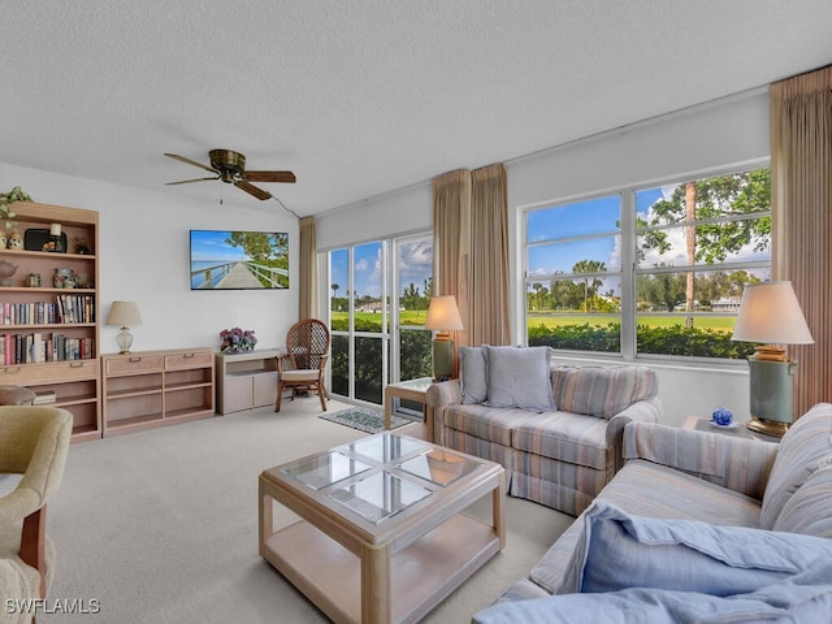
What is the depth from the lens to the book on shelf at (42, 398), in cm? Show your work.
Edge pixels: (32, 400), (56, 398)
True size parallel to the image plane: about 22.5 cm
Size in the image = sqrt((56 - 32)^2 + (400 - 398)^2) = 24 px
Focal length: about 380 px
Distance = focal length * true size / size in the image = 380 * 22.5 / 24 = 356.2 cm
